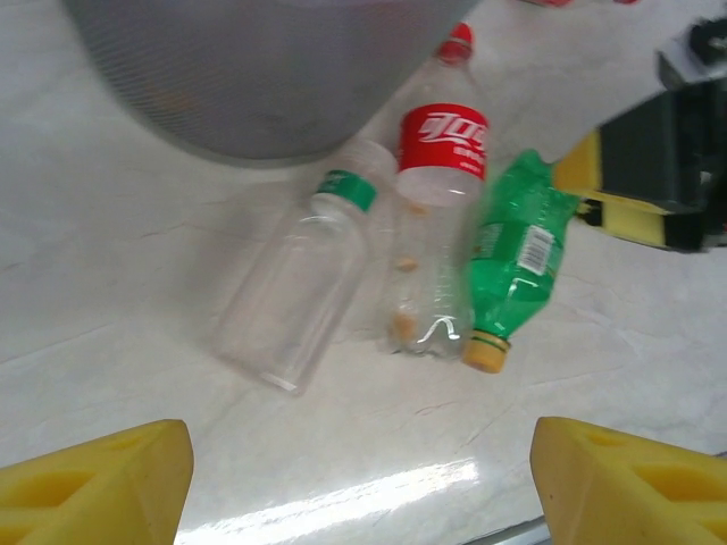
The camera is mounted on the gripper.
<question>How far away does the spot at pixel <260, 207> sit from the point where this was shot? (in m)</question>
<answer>0.294 m.</answer>
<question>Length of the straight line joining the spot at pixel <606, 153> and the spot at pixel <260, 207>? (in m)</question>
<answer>0.205 m.</answer>
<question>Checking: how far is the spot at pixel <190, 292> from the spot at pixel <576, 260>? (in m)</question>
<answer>0.308 m.</answer>
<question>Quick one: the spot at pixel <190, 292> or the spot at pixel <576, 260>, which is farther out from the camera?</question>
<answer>The spot at pixel <576, 260>.</answer>
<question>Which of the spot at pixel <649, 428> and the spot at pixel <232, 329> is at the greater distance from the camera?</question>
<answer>The spot at pixel <649, 428>.</answer>
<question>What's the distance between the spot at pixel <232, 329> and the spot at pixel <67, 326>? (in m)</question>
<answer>0.090 m.</answer>
